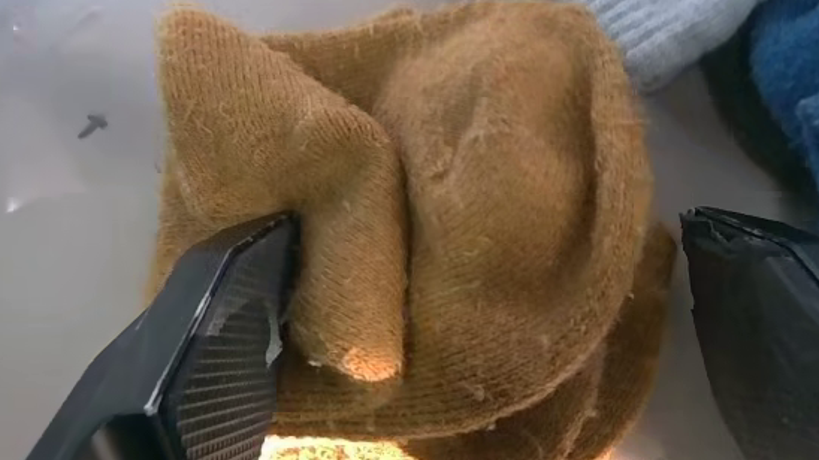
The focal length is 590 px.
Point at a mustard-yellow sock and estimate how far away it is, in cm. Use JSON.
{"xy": [459, 220], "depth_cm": 8.0}
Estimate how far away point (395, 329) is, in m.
0.08
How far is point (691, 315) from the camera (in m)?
0.10
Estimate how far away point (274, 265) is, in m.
0.08
